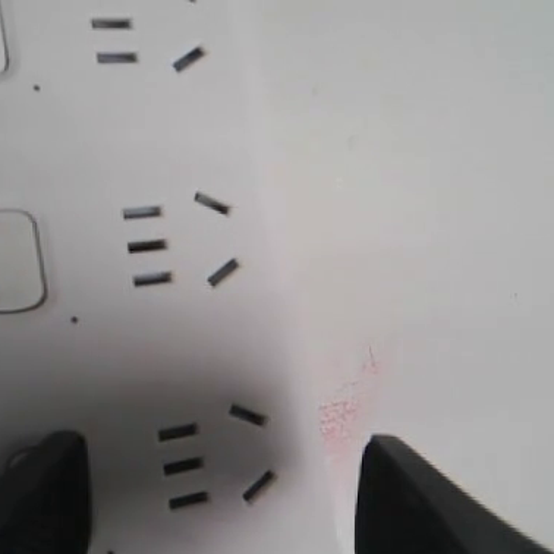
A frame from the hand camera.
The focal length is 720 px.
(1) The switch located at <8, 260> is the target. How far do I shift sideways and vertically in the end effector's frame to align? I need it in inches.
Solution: 1.4 to the left, 1.6 up
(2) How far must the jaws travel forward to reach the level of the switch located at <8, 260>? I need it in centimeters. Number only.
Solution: 1.9
